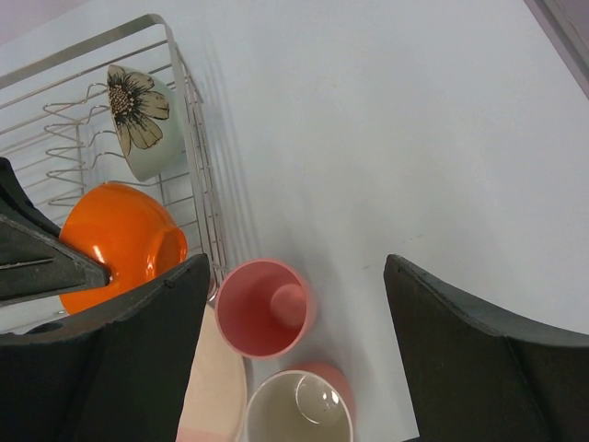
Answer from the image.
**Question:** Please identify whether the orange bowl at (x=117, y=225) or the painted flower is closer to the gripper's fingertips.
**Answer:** The orange bowl.

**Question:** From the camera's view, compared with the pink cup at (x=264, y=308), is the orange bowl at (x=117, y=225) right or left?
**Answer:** Left.

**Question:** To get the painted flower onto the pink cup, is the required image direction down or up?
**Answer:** Down.

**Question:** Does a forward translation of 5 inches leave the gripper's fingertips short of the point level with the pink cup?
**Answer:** No.

